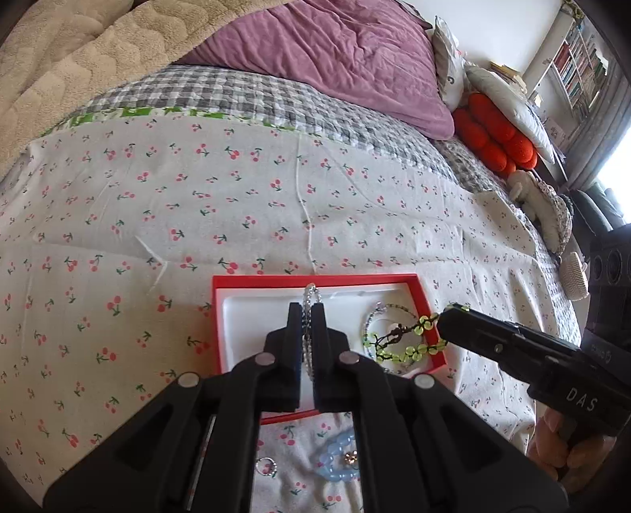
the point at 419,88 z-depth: 52.1 cm
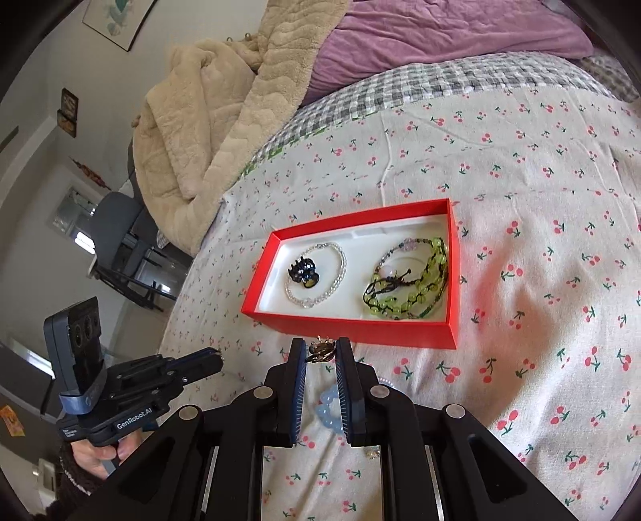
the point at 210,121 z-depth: 60.3 cm
